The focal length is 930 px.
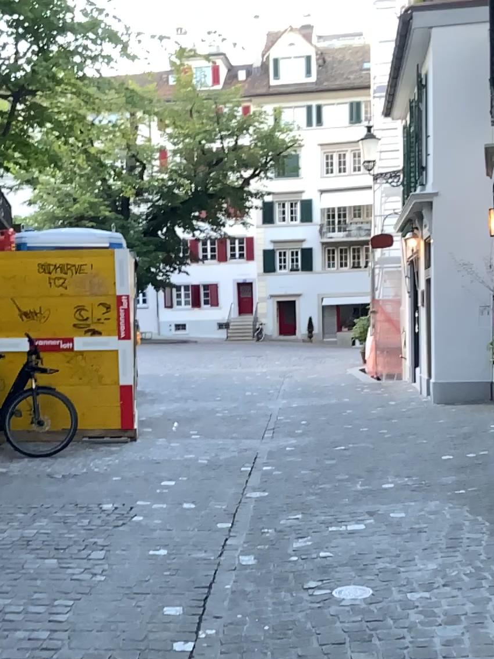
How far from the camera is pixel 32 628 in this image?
3852 millimetres

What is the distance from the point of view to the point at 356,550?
16.1 ft

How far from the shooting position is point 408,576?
4368mm

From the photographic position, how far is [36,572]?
186 inches
